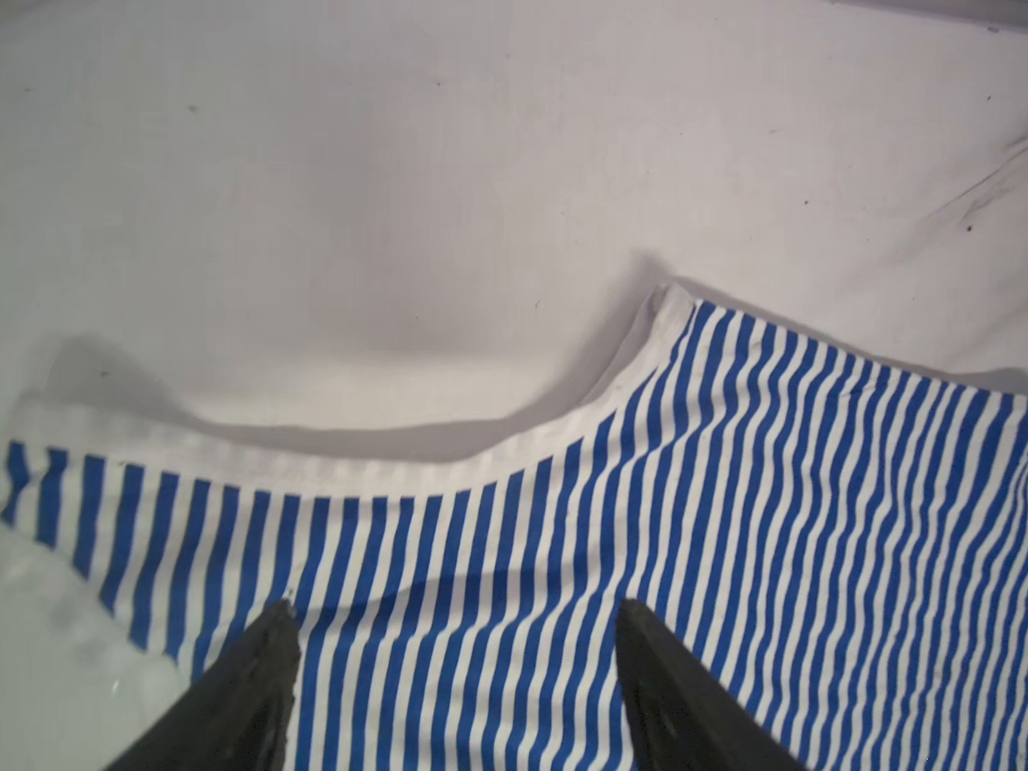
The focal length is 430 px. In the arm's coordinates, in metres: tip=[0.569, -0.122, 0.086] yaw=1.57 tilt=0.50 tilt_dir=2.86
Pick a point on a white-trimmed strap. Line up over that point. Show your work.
White-trimmed strap: pixel (268, 460)
Where the gripper would land: (440, 535)
Gap right in the picture ~ -0.057 m
Gap up in the picture ~ 0.026 m
Picture right, in the arm's axes = (cos(yaw), sin(yaw)) = (cos(1.57), sin(1.57)) = (0.001, 1.000)
Picture up, in the arm's axes = (-sin(yaw), cos(yaw)) = (-1.000, 0.001)
Move = gap right * picture right + gap up * picture up = -0.057 * (0.001, 1.000) + 0.026 * (-1.000, 0.001) = (-0.026, -0.057) m
Goal = tip + move = (0.569, -0.122) + (-0.026, -0.057) = (0.543, -0.179) m
Length of the move = sqrt((-0.026)**2 + (-0.057)**2) = 0.063 m
Lined up before the move (within 0.02 m)? 0.063 >= 0.02, so no
